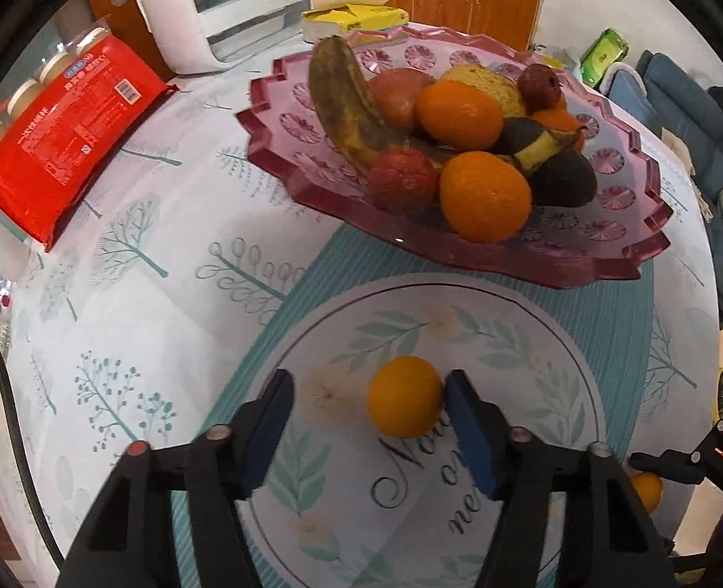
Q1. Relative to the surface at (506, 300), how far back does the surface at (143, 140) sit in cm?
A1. 10.7

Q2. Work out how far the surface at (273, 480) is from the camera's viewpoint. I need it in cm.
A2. 11.9

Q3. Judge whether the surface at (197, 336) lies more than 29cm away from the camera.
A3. No

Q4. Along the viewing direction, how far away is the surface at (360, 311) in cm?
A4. 15.4

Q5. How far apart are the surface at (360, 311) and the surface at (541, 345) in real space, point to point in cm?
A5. 10.2

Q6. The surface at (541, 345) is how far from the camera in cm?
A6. 14.0

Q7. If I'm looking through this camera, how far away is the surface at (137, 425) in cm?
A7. 12.9

